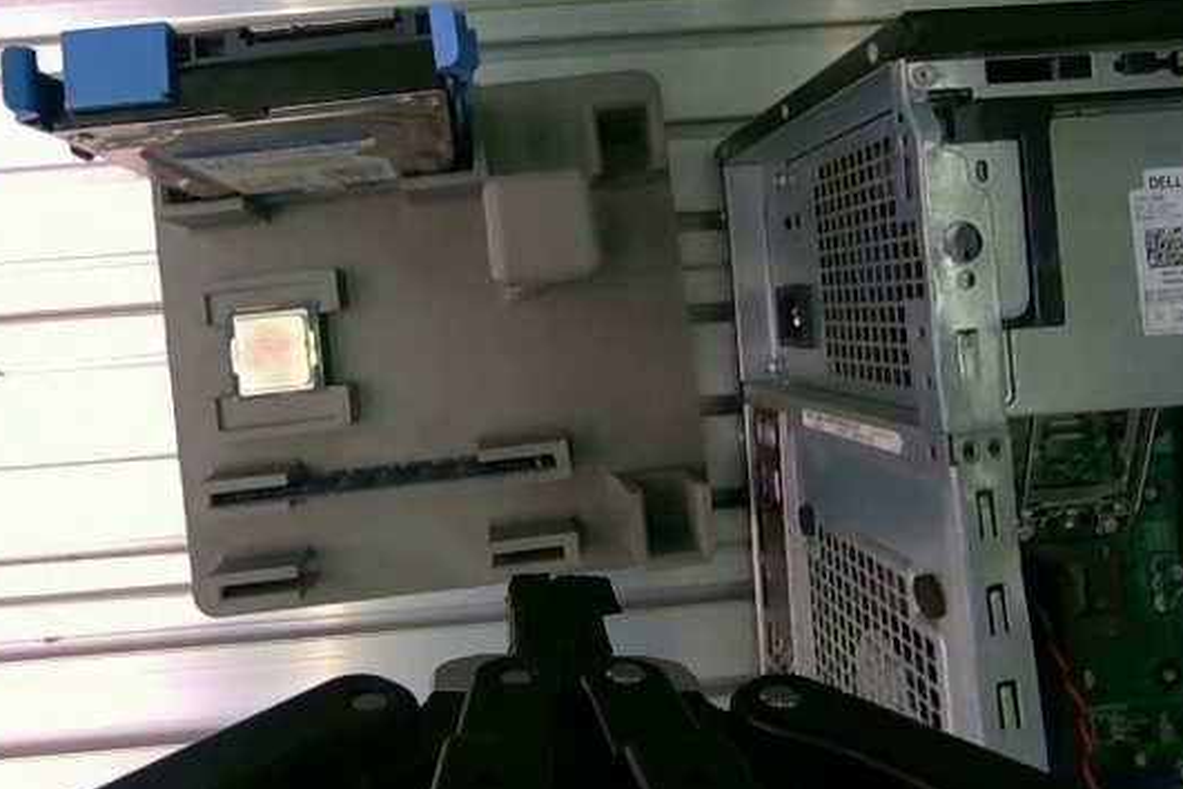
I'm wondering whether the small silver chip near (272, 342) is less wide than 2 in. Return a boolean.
True
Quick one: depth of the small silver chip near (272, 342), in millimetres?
~354 mm
